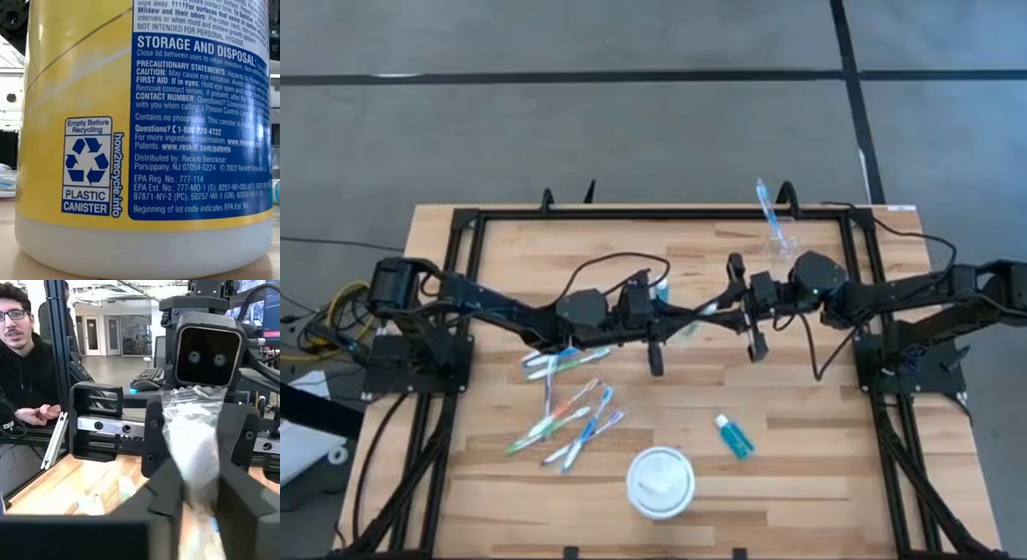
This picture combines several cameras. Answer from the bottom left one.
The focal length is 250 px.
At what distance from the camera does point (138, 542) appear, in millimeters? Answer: It's roughly 36 millimeters from the lens.
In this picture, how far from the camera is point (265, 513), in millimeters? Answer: 56 millimeters or so.
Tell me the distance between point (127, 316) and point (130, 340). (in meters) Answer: Roughly 0.432 meters.
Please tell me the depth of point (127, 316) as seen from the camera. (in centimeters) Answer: 473.0 centimeters.
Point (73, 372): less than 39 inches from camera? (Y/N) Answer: Y
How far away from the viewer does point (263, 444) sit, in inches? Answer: Roughly 6.8 inches.
